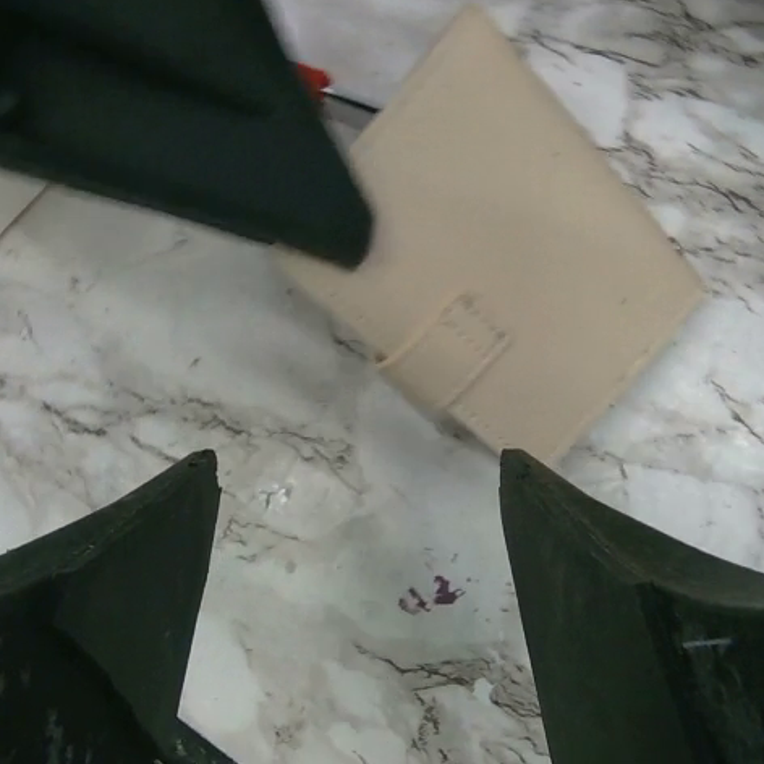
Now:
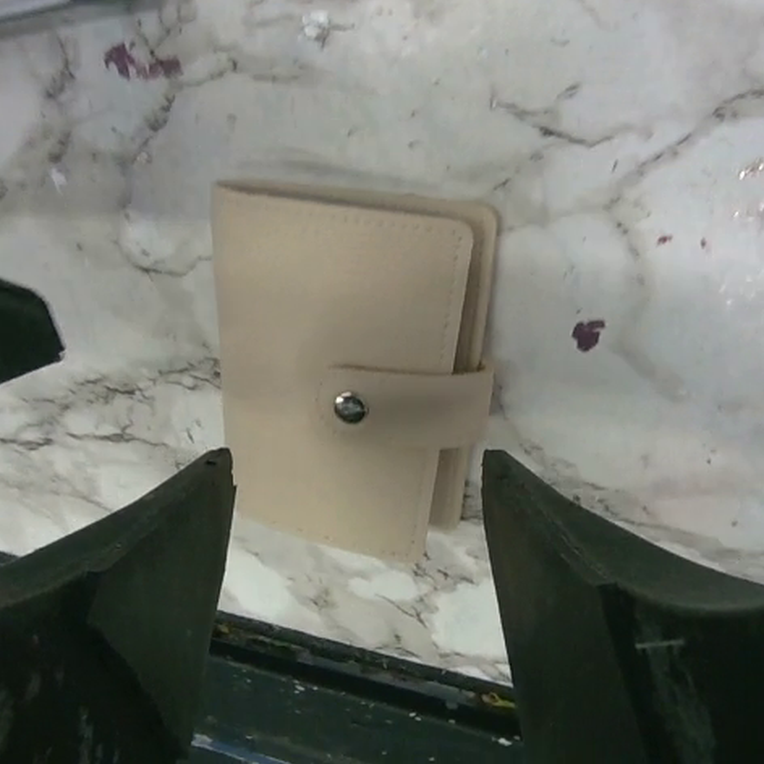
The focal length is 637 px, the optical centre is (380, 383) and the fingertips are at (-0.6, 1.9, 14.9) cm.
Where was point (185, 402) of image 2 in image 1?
[288, 466]
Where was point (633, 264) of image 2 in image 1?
[757, 543]
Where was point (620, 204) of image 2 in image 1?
out of view
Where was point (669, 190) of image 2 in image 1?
out of view
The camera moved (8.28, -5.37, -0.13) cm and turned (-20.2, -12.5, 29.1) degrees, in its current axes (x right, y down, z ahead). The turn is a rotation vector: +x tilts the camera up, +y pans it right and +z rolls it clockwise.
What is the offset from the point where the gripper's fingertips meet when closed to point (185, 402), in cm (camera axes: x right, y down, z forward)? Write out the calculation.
Same point in image 1: (288, 466)
Lens distortion: small
Without the rotation = (288, 466) rotated by (20.2, 12.5, -29.1) degrees = (418, 247)
Parallax in x = 418 - 185 = 233 px
Pixels from centre = 418 - 380 = 38 px
Depth = (focal length * move right - pixels from centre * move ahead) / parallax = (637 * 8.28 - 38 * (-0.13)) / 233 = (5274.36 - (-4.94)) / 233 = 5279.3 / 233 = 22.7 cm
Right of the camera = (x - centre x) * depth / focal length = (185 - 380) * 22.7 / 637 = -6.9 cm
Down from the camera = (y - centre y) * depth / focal length = (402 - 383) * 22.7 / 637 = 0.7 cm
From the fingertips = (right, down, depth) - fingertips = (-6.9, 0.7, 22.7) - (-0.6, 1.9, 14.9) = (-6.3, -1.2, 7.8) cm
Between the fingers? no
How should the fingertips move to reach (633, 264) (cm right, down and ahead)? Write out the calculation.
Same point in image 1: (757, 543)
Lens distortion: small
Without the rotation = (757, 543) rotated by (20.2, 12.5, -29.1) degrees = (966, 44)
Parallax in x = 966 - 633 = 333 px
Pixels from centre = 966 - 380 = 586 px
Depth = (focal length * move right - pixels from centre * move ahead) / parallax = (637 * 8.28 - 586 * (-0.13)) / 333 = (5274.36 - (-76.18)) / 333 = 5350.54 / 333 = 16.1 cm
Right of the camera = (x - centre x) * depth / focal length = (633 - 380) * 16.1 / 637 = 6.4 cm
Down from the camera = (y - centre y) * depth / focal length = (264 - 383) * 16.1 / 637 = -3.0 cm
From the fingertips = (right, down, depth) - fingertips = (6.4, -3.0, 16.1) - (-0.6, 1.9, 14.9) = (7.0, -4.9, 1.2) cm
Between the fingers? no
